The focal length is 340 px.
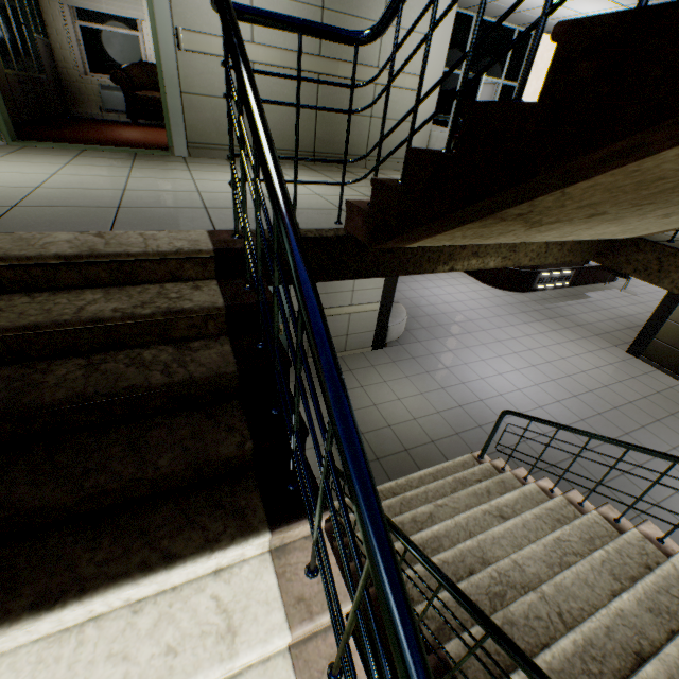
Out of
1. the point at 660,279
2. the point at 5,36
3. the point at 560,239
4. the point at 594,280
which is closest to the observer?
the point at 560,239

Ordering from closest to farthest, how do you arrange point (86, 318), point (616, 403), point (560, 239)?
1. point (86, 318)
2. point (560, 239)
3. point (616, 403)

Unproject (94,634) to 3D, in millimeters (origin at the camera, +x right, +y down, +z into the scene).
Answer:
(-793, 959, 1102)

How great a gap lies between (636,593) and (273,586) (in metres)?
2.91

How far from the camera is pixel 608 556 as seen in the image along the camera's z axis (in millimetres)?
2900

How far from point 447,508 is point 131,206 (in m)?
4.13

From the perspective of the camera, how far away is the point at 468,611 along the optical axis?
170 cm

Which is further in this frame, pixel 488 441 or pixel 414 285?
pixel 414 285

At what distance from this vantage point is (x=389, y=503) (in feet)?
13.2

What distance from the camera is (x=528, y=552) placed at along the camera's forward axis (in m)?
3.03

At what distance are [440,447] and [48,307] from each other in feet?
16.7

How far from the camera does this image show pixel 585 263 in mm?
11609

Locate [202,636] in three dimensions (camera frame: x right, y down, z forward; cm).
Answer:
(-46, 98, 113)

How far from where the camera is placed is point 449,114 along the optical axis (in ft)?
34.2

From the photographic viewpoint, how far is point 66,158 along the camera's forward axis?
127 inches

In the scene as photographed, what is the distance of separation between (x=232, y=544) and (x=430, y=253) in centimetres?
209

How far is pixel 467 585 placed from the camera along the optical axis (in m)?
2.76

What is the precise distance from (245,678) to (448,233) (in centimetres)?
202

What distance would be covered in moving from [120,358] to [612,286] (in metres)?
15.5

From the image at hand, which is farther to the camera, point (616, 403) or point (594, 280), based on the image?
point (594, 280)

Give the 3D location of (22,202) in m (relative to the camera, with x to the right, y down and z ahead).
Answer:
(-1.84, -0.80, 1.97)

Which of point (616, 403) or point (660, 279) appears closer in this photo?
point (660, 279)

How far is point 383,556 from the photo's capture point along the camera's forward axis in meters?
0.68
